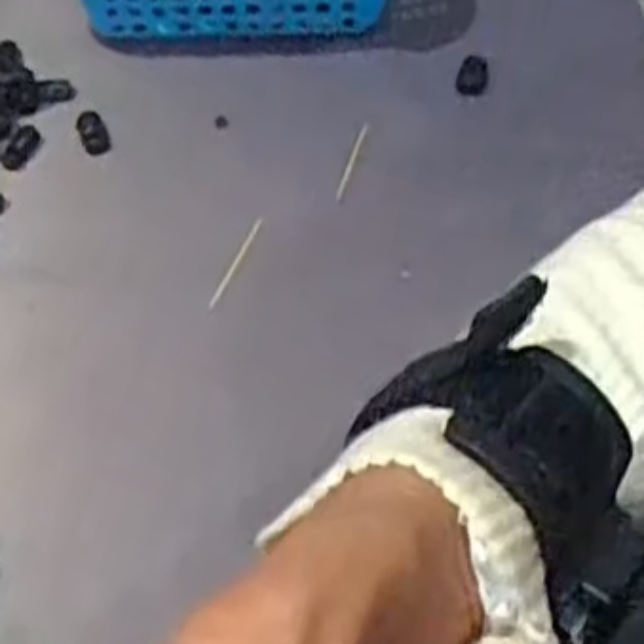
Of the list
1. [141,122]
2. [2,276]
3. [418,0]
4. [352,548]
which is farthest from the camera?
[418,0]

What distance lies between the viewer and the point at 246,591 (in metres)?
0.200

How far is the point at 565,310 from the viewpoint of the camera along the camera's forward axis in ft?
0.902

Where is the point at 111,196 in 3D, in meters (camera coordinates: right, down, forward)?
(-0.109, -0.065, 0.591)

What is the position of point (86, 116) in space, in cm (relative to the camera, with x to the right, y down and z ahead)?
(-12.6, -11.0, 60.9)

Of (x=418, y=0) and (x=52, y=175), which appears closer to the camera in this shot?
(x=52, y=175)

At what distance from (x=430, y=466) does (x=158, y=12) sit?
481 millimetres

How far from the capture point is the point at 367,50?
0.660 m

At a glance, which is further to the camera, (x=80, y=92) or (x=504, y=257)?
(x=80, y=92)

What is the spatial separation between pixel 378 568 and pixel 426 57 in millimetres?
499

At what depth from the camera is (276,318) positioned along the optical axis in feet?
1.750

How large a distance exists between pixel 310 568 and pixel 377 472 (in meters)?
0.031

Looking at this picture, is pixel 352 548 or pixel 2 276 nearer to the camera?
pixel 352 548

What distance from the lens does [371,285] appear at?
1.775 feet

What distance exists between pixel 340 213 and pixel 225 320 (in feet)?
0.267

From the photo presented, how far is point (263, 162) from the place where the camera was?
2.009 feet

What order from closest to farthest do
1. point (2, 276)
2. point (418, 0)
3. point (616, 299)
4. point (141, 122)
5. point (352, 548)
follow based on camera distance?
point (352, 548) < point (616, 299) < point (2, 276) < point (141, 122) < point (418, 0)

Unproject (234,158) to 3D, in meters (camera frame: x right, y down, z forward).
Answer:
(-0.047, -0.087, 0.613)

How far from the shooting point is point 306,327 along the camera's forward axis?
0.527 meters

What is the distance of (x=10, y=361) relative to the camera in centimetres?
51.7

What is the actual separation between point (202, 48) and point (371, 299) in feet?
0.712

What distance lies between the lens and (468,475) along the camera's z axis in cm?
23.1

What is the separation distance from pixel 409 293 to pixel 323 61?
0.184 m
